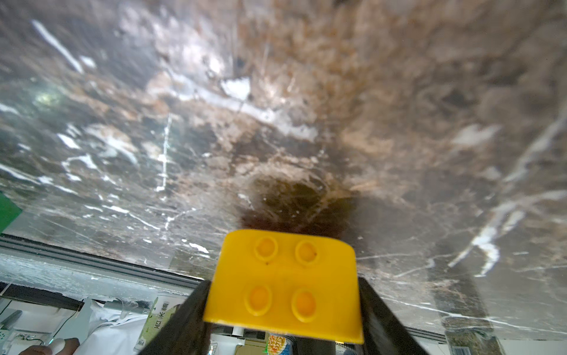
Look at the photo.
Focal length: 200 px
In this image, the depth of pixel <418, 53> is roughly 1.5 inches.
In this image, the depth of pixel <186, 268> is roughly 7.5 inches.
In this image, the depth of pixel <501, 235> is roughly 3.3 inches.
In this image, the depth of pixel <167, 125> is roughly 2.4 inches.
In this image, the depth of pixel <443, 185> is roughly 2.6 inches.
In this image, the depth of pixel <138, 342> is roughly 10.1 inches.
